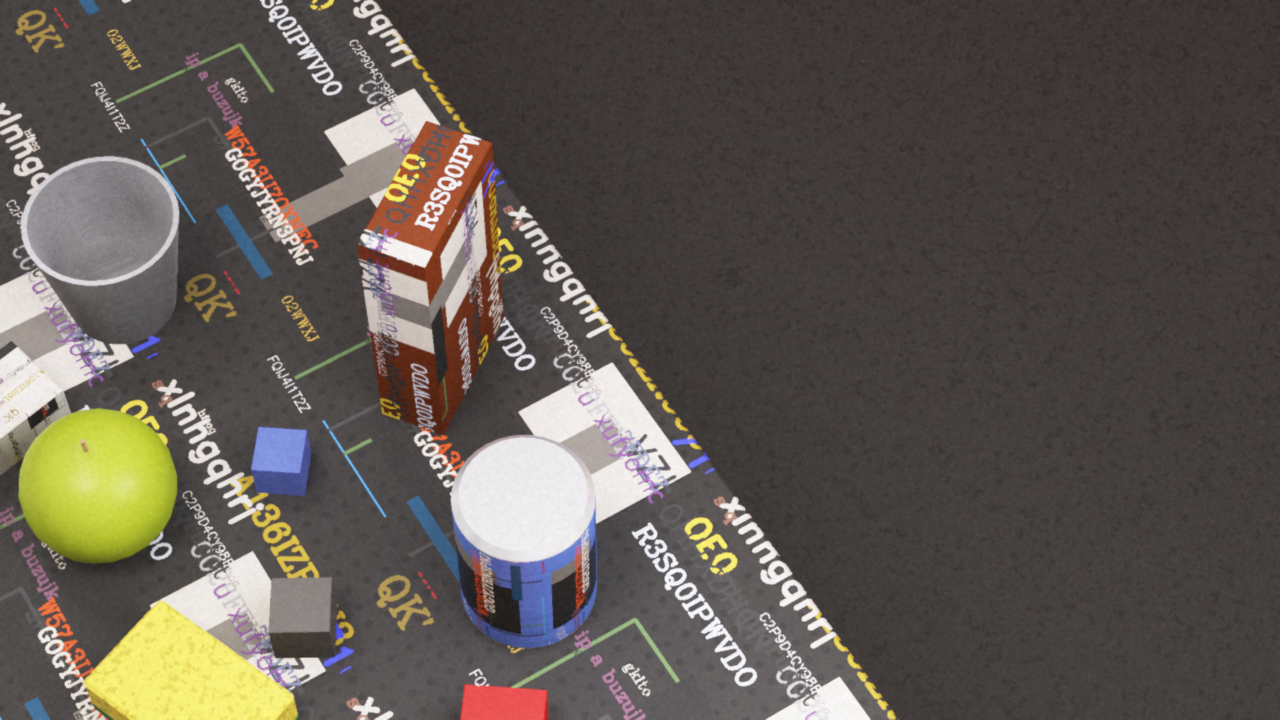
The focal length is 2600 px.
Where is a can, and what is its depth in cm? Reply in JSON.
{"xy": [525, 540], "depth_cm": 131.4}
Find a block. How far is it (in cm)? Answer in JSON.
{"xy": [281, 461], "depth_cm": 143.2}
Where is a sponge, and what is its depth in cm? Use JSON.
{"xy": [182, 676], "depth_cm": 135.8}
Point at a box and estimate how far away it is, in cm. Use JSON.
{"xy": [433, 276], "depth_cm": 134.5}
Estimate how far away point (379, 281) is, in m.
1.355
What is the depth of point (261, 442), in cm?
143.9
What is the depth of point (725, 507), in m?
1.449
